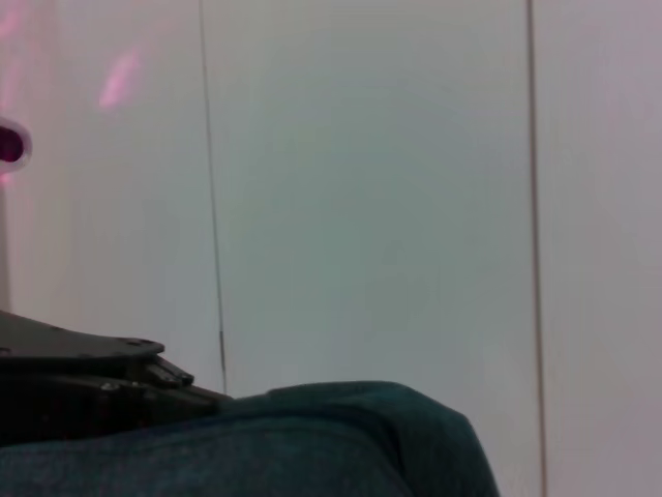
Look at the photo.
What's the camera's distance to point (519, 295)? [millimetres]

Maybe 425 mm.

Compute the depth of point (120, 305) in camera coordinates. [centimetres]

81.8 cm from the camera.

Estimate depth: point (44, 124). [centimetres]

The camera is 96.3 cm from point (44, 124).

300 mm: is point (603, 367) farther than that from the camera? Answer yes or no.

Yes.

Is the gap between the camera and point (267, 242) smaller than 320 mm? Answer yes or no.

No.

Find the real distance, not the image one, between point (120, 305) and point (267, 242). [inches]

Approximately 12.3 in.

